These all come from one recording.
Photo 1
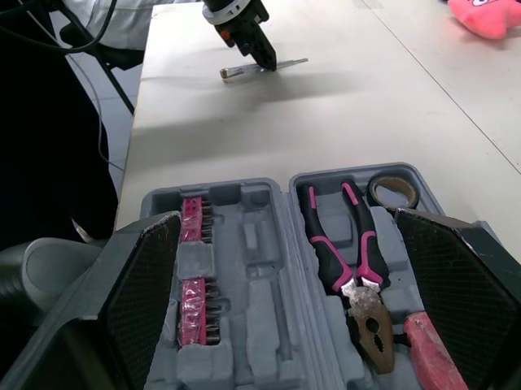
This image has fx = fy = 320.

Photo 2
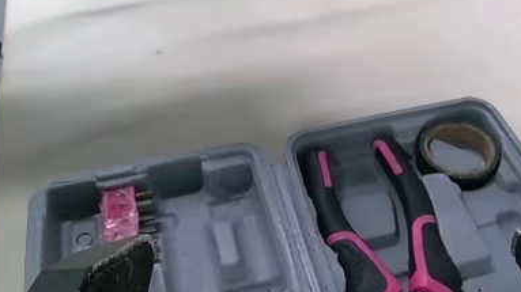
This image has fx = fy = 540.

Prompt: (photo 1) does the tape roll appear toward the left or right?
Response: Right

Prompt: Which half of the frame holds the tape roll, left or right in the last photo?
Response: Right

